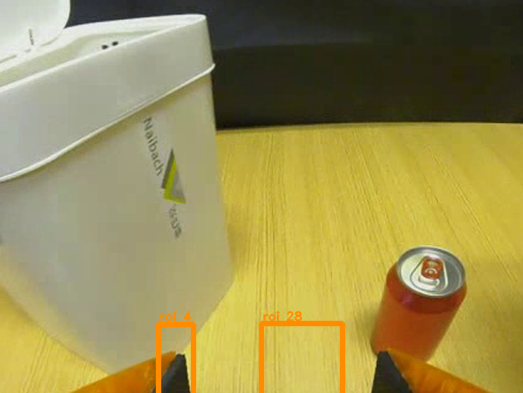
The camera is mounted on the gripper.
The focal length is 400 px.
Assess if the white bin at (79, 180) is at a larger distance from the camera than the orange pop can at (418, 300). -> No
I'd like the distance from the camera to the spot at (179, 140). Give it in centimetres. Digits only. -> 25.1
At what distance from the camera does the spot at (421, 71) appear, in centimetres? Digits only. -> 55.1
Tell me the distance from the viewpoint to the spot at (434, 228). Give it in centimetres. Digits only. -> 43.3
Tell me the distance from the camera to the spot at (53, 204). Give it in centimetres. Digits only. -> 17.6
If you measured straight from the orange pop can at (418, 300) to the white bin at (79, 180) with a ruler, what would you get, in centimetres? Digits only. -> 22.2
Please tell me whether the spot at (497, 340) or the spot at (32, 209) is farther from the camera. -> spot at (497, 340)
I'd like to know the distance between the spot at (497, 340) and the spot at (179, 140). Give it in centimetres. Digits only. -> 33.5
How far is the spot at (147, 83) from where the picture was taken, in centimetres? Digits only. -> 20.3
